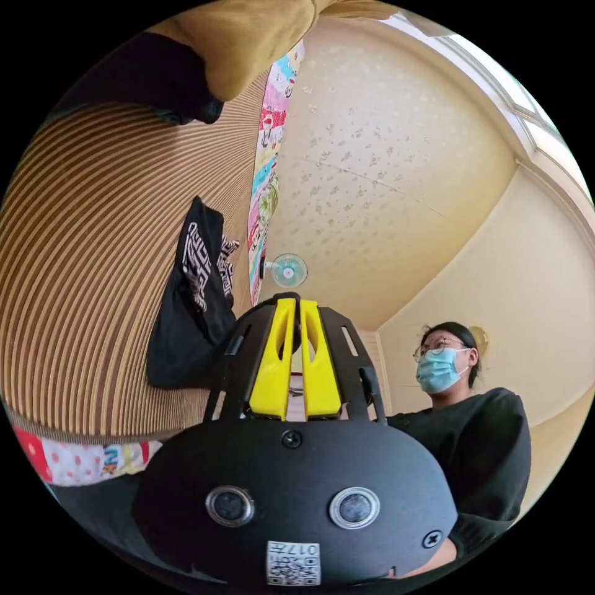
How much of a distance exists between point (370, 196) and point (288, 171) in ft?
2.483

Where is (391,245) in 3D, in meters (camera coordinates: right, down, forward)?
(1.036, -0.661, 1.783)

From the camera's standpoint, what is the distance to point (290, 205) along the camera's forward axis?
1.435 m

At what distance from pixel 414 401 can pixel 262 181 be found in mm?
3551

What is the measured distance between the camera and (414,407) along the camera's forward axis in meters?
2.282

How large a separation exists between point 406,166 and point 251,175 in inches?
52.67

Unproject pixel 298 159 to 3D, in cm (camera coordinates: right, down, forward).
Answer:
(-2.1, -112.2, 108.8)

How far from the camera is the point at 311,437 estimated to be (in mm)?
47

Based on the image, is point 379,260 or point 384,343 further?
point 384,343

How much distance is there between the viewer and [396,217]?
1.482 m

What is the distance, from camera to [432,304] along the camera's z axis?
2.323 meters

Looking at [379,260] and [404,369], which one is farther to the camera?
[404,369]

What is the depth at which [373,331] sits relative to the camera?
369.5cm

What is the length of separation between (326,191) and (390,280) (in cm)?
156.3

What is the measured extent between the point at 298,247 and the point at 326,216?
0.470 meters

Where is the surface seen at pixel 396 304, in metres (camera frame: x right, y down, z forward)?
(1.696, 0.021, 2.818)

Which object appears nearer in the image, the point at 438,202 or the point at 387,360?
the point at 438,202

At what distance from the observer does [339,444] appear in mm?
44

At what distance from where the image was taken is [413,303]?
2.750m

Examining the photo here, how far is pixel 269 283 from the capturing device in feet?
7.557

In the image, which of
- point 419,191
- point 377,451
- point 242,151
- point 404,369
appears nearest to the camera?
point 377,451

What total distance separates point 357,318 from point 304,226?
2149 millimetres

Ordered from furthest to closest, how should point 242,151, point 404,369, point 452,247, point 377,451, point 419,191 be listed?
point 404,369, point 452,247, point 419,191, point 242,151, point 377,451
